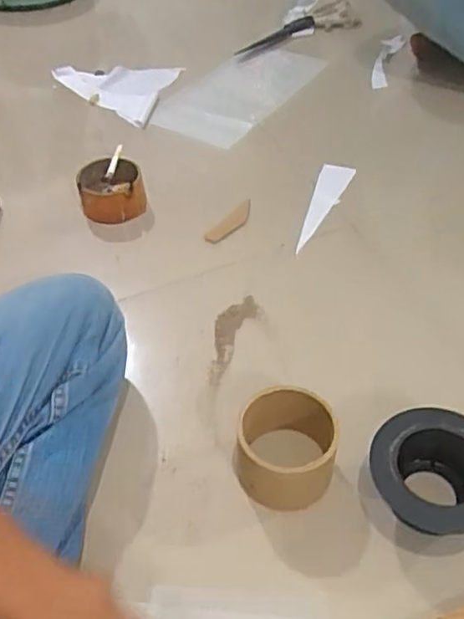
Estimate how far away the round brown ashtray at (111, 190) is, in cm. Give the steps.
Endpoints: (118, 145), (135, 218)
Real span ≈ 9.7 cm
Span in pixels = √((135 - 118)² + (218 - 145)²) = 75 px
Focal length ≈ 630 px
Distance from the camera = focal length · real span / span in pixels = 630 · 9.7 / 75 = 81.5 cm
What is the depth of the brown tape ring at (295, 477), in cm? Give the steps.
Endpoints: (284, 385), (284, 511)
Real span ≈ 10.7 cm
Span in pixels = 511 - 385 = 126 px
Distance from the camera = focal length · real span / span in pixels = 630 · 10.7 / 126 = 53.5 cm
